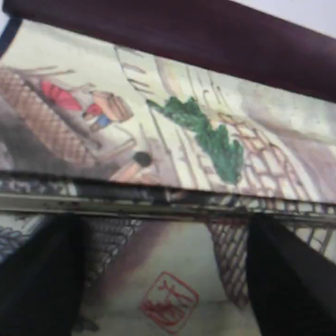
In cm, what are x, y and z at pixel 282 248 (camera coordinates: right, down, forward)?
(2.6, 1.8, 9.6)

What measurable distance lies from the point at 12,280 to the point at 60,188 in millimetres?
25

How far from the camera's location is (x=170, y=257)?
0.409 ft

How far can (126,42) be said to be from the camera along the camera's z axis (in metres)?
0.139

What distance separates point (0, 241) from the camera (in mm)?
107

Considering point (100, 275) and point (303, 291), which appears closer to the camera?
point (303, 291)

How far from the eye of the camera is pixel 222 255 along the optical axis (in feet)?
0.424

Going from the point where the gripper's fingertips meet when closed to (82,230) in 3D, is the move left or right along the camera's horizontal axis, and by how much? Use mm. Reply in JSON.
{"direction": "left", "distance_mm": 22}

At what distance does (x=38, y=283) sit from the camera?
0.087 metres

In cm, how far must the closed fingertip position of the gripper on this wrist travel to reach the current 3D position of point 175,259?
0.6

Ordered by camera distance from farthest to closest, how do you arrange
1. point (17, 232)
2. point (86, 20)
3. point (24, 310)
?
1. point (86, 20)
2. point (17, 232)
3. point (24, 310)

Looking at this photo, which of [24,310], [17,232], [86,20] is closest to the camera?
[24,310]

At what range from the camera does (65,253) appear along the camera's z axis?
0.340 feet

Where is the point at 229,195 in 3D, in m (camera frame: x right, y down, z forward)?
(0.017, 0.008, 0.118)

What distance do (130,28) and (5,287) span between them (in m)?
0.094

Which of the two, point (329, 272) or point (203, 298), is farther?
point (203, 298)

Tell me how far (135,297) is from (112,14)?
8.9 centimetres

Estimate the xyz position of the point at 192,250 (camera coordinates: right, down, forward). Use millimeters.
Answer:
(7, 24, 126)

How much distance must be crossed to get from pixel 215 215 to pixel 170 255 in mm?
18

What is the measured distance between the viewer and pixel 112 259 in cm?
12.1

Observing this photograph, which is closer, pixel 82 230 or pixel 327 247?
pixel 82 230

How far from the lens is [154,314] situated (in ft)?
0.414

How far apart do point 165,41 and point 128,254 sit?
0.073 m

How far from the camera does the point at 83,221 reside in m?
0.118

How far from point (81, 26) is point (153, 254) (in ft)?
0.249

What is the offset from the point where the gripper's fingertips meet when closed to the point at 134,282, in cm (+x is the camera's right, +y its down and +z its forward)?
(-0.8, 1.1, 0.0)
